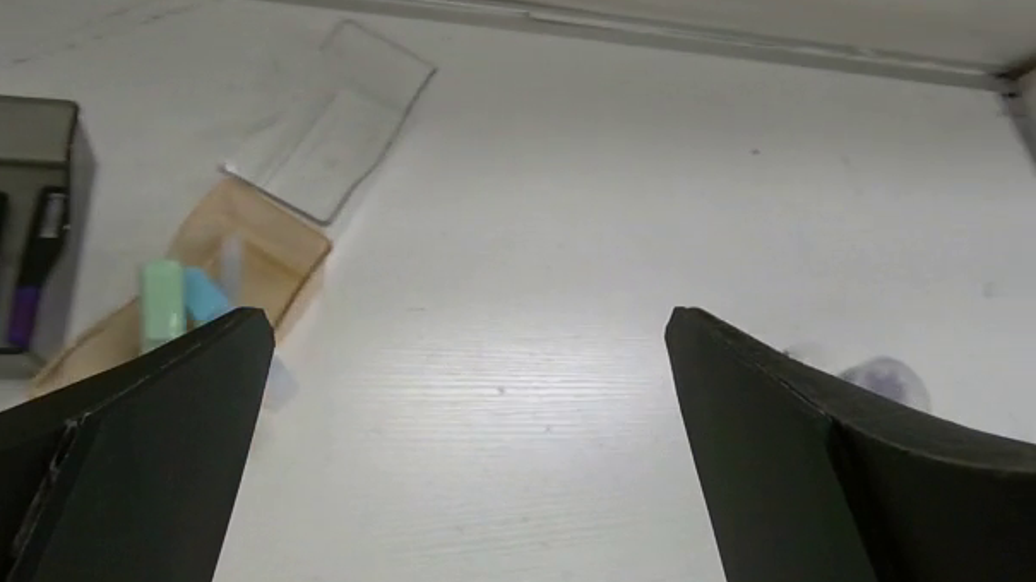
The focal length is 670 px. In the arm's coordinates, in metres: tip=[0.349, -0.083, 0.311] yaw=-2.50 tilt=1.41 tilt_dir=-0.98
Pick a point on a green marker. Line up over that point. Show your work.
Green marker: at (161, 303)
Where the gripper would land: (346, 510)
Gap right in the image ≈ -0.118 m
Gap up in the image ≈ 0.098 m
Image right, in the arm's axes = (cos(yaw), sin(yaw)) = (cos(-2.50), sin(-2.50)) = (-0.801, -0.598)
Image up, in the arm's axes = (-sin(yaw), cos(yaw)) = (0.598, -0.801)
Move = gap right · image right + gap up · image up = -0.118 · (-0.801, -0.598) + 0.098 · (0.598, -0.801) = (0.153, -0.008) m
New position = tip + move = (0.349, -0.083) + (0.153, -0.008) = (0.502, -0.091) m
Length of the move = √(0.153² + (-0.008)²) = 0.153 m
Lined up before the move (within 0.02 m)? 0.153 ≥ 0.02, so no
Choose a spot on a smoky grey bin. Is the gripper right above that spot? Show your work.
Smoky grey bin: at (9, 125)
Where the gripper would land: (346, 510)
Gap right in the image ≈ -0.233 m
Gap up in the image ≈ 0.211 m
Image right, in the arm's axes = (cos(yaw), sin(yaw)) = (cos(-2.50), sin(-2.50)) = (-0.801, -0.598)
Image up, in the arm's axes = (-sin(yaw), cos(yaw)) = (0.598, -0.801)
Move = gap right · image right + gap up · image up = -0.233 · (-0.801, -0.598) + 0.211 · (0.598, -0.801) = (0.313, -0.030) m
New position = tip + move = (0.349, -0.083) + (0.313, -0.030) = (0.662, -0.113) m
Length of the move = √(0.313² + (-0.030)²) = 0.314 m
Lined up (within 0.02 m)? 0.314 ≥ 0.02, so no
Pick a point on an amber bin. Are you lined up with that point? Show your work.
Amber bin: at (274, 257)
Where the gripper would land: (346, 510)
Gap right in the image ≈ -0.066 m
Gap up in the image ≈ 0.161 m
Image right, in the arm's axes = (cos(yaw), sin(yaw)) = (cos(-2.50), sin(-2.50)) = (-0.801, -0.598)
Image up, in the arm's axes = (-sin(yaw), cos(yaw)) = (0.598, -0.801)
Move = gap right · image right + gap up · image up = -0.066 · (-0.801, -0.598) + 0.161 · (0.598, -0.801) = (0.149, -0.089) m
New position = tip + move = (0.349, -0.083) + (0.149, -0.089) = (0.498, -0.172) m
Length of the move = √(0.149² + (-0.089)²) = 0.174 m
Lined up (within 0.02 m)? 0.174 ≥ 0.02, so no
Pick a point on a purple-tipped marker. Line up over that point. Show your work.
Purple-tipped marker: at (33, 271)
Where the gripper would land: (346, 510)
Gap right in the image ≈ -0.199 m
Gap up in the image ≈ 0.124 m
Image right, in the arm's axes = (cos(yaw), sin(yaw)) = (cos(-2.50), sin(-2.50)) = (-0.801, -0.598)
Image up, in the arm's axes = (-sin(yaw), cos(yaw)) = (0.598, -0.801)
Move = gap right · image right + gap up · image up = -0.199 · (-0.801, -0.598) + 0.124 · (0.598, -0.801) = (0.234, 0.020) m
New position = tip + move = (0.349, -0.083) + (0.234, 0.020) = (0.583, -0.063) m
Length of the move = √(0.234² + 0.020²) = 0.235 m
Lined up before the move (within 0.02 m)? 0.235 ≥ 0.02, so no
